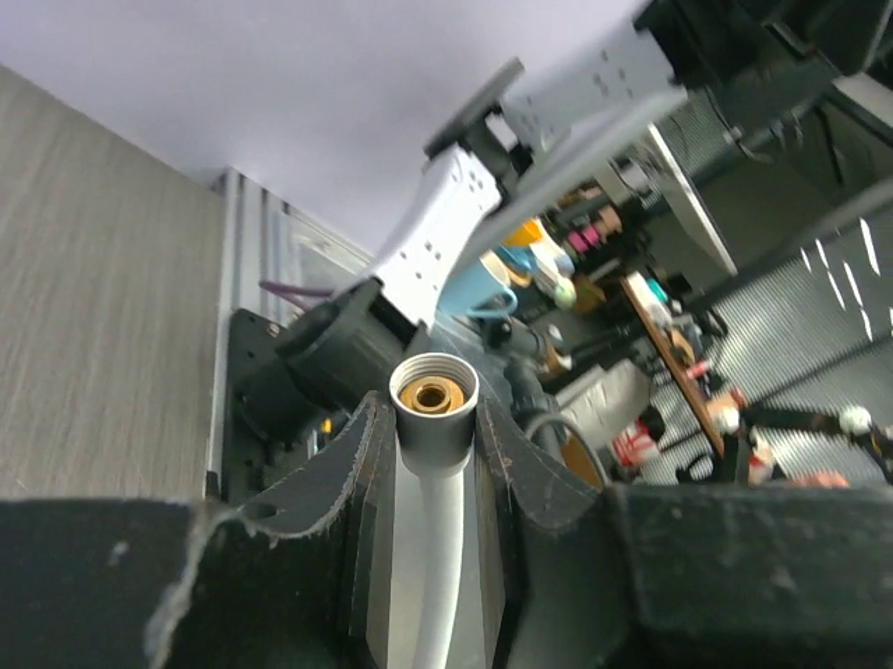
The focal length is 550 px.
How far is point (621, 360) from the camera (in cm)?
318.4
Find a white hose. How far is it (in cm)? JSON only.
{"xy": [441, 494], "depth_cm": 14.6}
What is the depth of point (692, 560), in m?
0.03
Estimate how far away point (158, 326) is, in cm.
40.6
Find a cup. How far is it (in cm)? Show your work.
Position in the image: (484, 282)
Edges: (455, 316), (508, 275)
Size in the image = √((508 - 455)² + (316 - 275)²) = 67 px
Physical size ≈ 10.0 cm
Distance from the camera = focal length · physical size / size in the image = 550 · 10.0 / 67 = 82.1 cm
